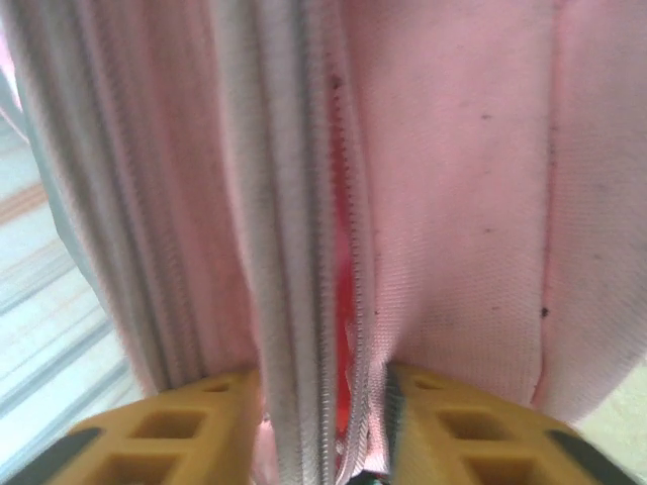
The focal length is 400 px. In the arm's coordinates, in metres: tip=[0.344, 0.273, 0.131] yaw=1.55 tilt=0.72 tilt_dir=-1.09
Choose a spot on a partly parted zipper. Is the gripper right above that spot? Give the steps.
Partly parted zipper: pixel (344, 202)
Where the gripper would land: (324, 383)
Offset right in the picture ≈ -0.008 m (measured parallel to the ground, though from here the point appears right of the landing spot)
Offset up in the picture ≈ 0.042 m
Picture right, in the arm's axes = (cos(yaw), sin(yaw)) = (cos(1.55), sin(1.55)) = (0.021, 1.000)
Picture up, in the arm's axes = (-sin(yaw), cos(yaw)) = (-1.000, 0.021)
Move = offset right × picture right + offset up × picture up = -0.008 × (0.021, 1.000) + 0.042 × (-1.000, 0.021) = (-0.042, -0.007) m
Target = tip + move = (0.344, 0.273) + (-0.042, -0.007) = (0.302, 0.266) m
Length of the move = √((-0.042)² + (-0.007)²) = 0.043 m
Lined up (within 0.02 m)? 0.043 ≥ 0.02, so no
